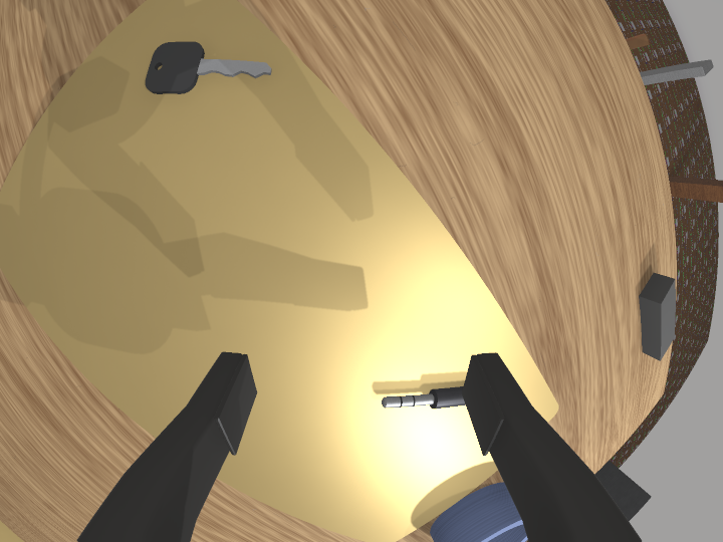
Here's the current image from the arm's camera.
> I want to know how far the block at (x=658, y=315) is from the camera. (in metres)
Roughly 0.19 m
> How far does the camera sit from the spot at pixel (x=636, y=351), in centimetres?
Roughly 23 cm
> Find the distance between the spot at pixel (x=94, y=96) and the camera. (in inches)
Roughly 4 in
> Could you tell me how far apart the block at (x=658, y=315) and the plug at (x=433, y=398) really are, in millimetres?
Roughly 244 mm
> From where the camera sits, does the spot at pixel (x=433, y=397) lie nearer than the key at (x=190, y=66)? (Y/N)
N
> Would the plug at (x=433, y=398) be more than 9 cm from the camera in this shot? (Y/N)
Y
